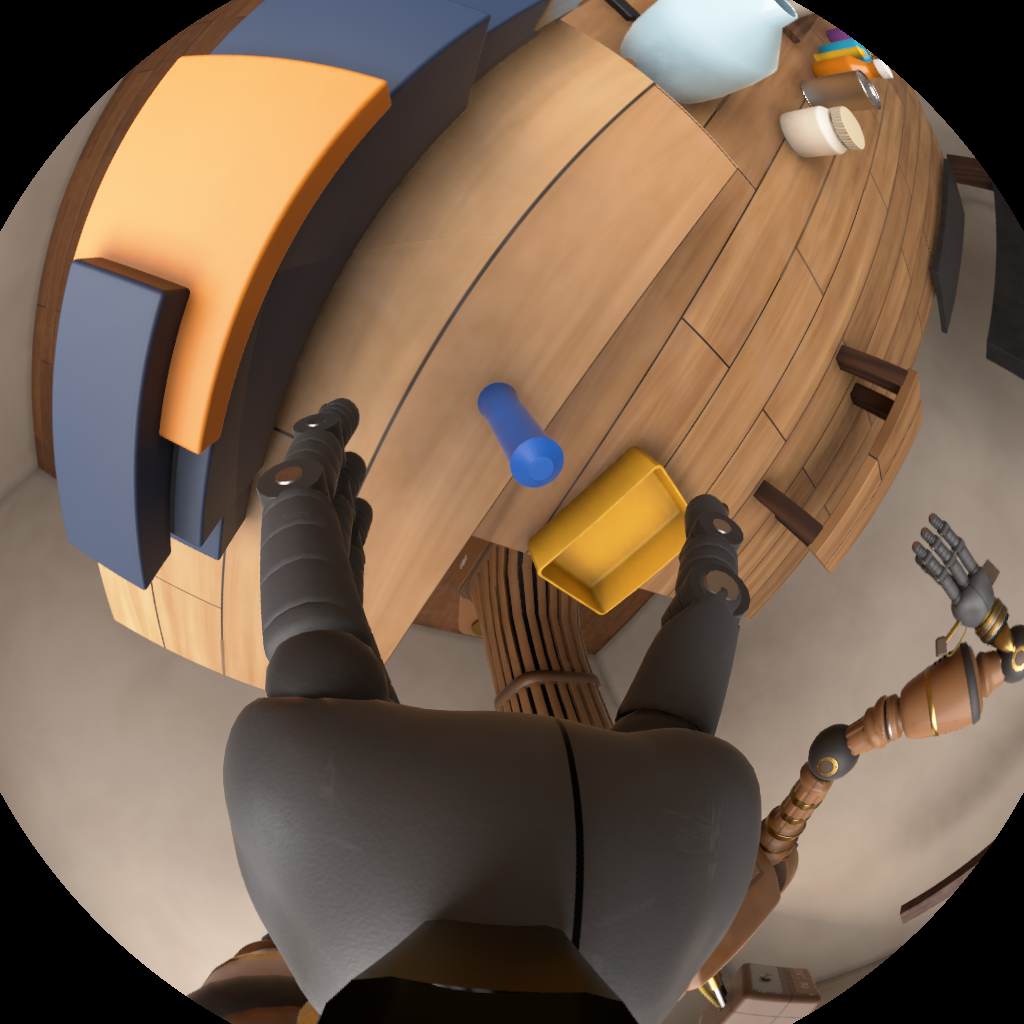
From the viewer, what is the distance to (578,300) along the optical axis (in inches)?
7.21

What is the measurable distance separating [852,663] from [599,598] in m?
1.294

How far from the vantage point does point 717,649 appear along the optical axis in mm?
68

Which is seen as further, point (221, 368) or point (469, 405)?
point (469, 405)

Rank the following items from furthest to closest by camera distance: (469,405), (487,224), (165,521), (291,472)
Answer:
(469,405), (487,224), (165,521), (291,472)

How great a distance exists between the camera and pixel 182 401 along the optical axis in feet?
0.256

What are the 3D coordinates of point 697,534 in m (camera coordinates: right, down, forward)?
(0.065, 0.008, 0.112)

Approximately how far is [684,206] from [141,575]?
366 mm

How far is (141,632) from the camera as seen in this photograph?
0.240m

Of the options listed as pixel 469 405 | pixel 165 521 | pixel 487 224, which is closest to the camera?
pixel 165 521

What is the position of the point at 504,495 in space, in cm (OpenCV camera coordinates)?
(-0.7, -1.6, 34.5)

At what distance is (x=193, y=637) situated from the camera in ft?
0.853

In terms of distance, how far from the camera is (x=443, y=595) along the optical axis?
147.6 centimetres

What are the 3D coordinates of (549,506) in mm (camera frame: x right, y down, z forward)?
(39, -6, 363)

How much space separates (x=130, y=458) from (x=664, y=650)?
0.173 meters

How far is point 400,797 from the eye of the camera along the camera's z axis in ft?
0.076

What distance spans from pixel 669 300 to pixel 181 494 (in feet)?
1.253

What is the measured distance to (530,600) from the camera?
920 mm

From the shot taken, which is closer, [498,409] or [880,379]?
[498,409]

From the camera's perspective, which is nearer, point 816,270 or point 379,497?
point 379,497

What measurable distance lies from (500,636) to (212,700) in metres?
0.992

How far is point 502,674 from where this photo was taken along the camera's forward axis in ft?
2.710

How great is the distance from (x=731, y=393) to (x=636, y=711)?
0.391 metres
